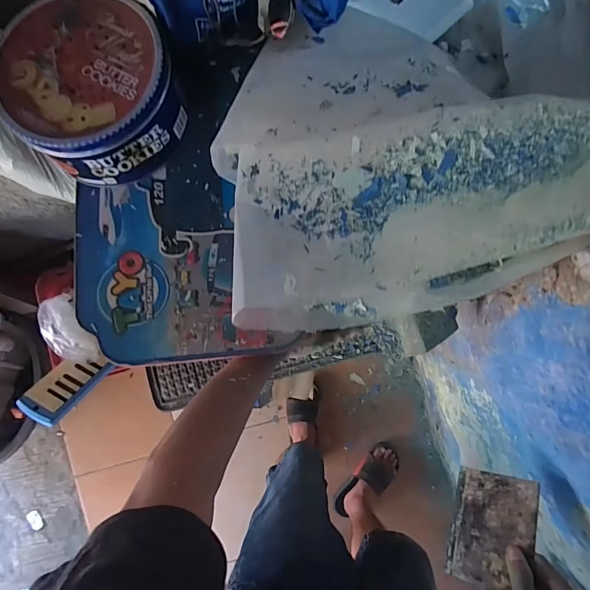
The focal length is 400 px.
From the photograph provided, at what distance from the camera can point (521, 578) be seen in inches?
14.50

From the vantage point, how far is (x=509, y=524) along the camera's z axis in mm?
415

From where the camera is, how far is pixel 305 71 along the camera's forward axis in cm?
41.5

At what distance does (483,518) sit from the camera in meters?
0.434

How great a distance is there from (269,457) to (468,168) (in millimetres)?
1128

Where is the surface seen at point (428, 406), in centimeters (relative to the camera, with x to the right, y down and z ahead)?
(41.3, 34.8, 119.9)

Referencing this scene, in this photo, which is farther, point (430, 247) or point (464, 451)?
point (464, 451)

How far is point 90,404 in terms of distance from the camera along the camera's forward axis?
142.2 centimetres

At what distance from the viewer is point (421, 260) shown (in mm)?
296

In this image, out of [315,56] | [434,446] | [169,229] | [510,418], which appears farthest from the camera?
[434,446]

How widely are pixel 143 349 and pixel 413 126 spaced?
353 millimetres

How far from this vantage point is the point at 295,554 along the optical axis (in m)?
0.568

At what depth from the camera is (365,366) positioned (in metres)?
1.237

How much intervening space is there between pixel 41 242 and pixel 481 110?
1.238 m

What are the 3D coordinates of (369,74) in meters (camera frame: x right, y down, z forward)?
(0.074, -0.216, 0.399)

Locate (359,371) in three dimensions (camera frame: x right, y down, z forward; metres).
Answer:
(0.206, 0.244, 1.239)

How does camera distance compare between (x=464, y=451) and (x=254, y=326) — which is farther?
(x=464, y=451)

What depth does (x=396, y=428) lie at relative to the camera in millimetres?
1226

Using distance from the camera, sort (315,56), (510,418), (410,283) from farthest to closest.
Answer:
1. (510,418)
2. (315,56)
3. (410,283)

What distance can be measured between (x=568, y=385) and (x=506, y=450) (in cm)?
29.9

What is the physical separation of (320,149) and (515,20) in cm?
40.2

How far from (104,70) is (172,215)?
161mm
